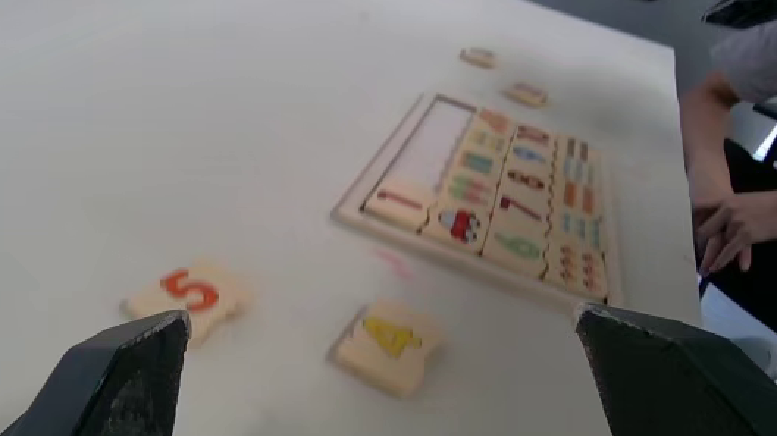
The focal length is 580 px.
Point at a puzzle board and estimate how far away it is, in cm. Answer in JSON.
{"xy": [498, 197], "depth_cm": 29.4}
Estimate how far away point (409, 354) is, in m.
0.194
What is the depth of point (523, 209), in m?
0.291
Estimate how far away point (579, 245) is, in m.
0.276
